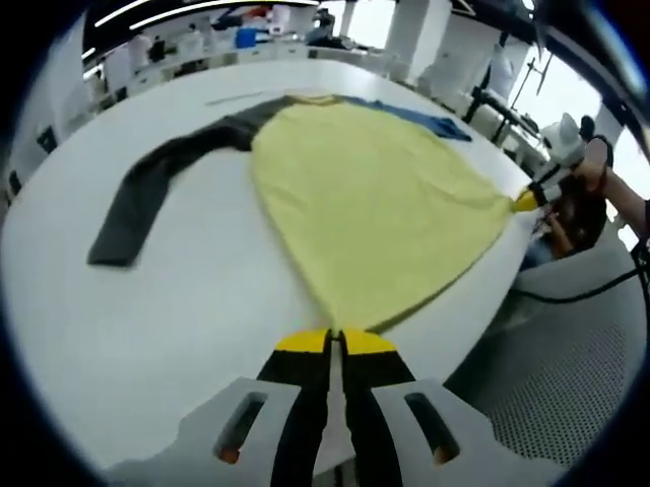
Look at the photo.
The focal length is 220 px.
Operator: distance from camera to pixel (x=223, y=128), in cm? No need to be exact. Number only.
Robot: 25
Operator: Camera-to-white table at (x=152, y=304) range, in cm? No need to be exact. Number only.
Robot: 12
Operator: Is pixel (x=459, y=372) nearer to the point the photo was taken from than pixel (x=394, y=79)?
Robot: Yep
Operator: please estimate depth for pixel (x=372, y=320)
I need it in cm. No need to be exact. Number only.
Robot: 15
